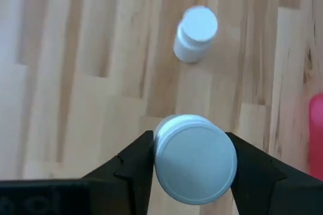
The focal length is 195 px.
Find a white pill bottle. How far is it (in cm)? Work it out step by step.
Location: (195, 158)
Endpoints: (154, 159), (237, 159)
Span in pixels = 237 - 154 = 83 px
Physical span ~ 3.6 cm
Depth = focal length * physical span / span in pixels = 195 * 3.6 / 83 = 8.5 cm
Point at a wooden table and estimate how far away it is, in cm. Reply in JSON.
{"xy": [76, 90], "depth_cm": 24.4}
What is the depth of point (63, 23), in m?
0.246
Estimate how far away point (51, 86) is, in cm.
24.1
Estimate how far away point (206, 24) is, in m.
0.190
